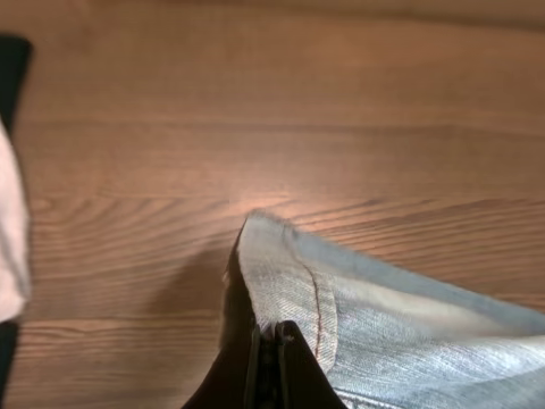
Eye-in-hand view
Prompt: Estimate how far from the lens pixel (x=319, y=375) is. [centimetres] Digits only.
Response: 6

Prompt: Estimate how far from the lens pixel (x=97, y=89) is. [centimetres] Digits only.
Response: 41

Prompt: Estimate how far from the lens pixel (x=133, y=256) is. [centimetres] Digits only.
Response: 38

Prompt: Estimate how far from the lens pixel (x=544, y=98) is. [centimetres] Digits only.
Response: 53

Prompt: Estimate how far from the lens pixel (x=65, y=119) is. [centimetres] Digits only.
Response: 39

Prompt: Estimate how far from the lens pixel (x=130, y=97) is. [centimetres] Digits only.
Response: 41

